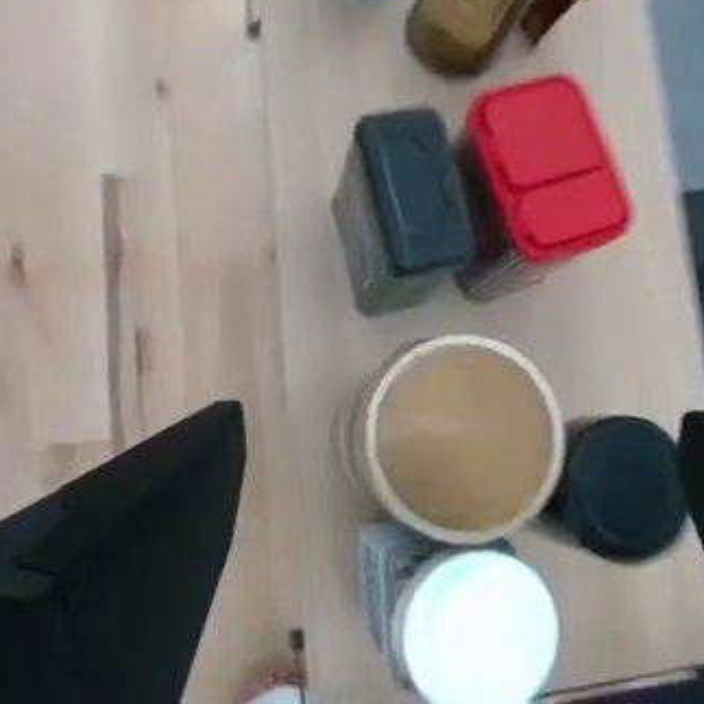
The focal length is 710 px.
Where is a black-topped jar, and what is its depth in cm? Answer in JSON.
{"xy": [617, 508], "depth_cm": 21.1}
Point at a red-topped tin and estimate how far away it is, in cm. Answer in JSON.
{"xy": [539, 168], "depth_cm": 25.3}
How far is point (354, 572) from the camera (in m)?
0.295
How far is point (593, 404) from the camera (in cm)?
32.9
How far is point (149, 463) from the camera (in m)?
0.082
